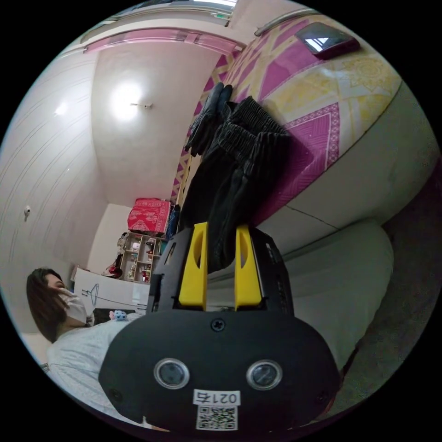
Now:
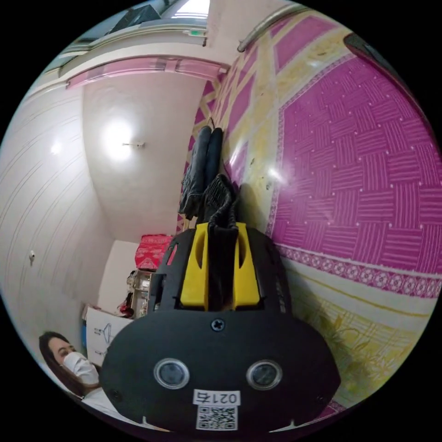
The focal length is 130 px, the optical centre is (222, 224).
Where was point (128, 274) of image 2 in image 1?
[119, 236]
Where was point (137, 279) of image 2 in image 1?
[128, 241]
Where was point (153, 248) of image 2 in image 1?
[146, 211]
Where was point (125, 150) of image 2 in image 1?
[132, 110]
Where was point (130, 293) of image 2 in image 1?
[120, 255]
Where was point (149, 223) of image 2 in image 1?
[145, 186]
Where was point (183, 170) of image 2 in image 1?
[186, 133]
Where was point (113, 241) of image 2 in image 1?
[107, 204]
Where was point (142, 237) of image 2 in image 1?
[136, 200]
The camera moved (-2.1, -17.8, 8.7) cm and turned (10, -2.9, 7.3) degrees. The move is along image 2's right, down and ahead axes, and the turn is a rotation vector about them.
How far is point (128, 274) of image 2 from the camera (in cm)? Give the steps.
Match in image 1: (119, 236)
Lens distortion: too large to triangulate
Depth ~ 296.9 cm
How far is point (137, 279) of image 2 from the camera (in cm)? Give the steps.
Match in image 1: (128, 241)
Lens distortion: too large to triangulate
Depth ~ 288.0 cm
